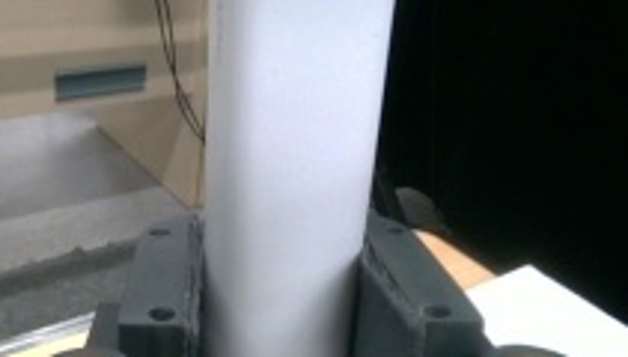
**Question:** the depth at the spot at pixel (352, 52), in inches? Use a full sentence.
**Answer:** The estimated depth of the spot at pixel (352, 52) from the camera is 3.2 inches.

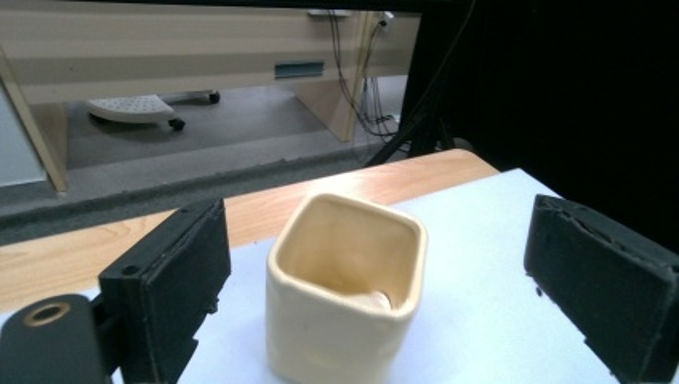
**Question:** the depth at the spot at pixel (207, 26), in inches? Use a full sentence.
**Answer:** The estimated depth of the spot at pixel (207, 26) from the camera is 44.8 inches.

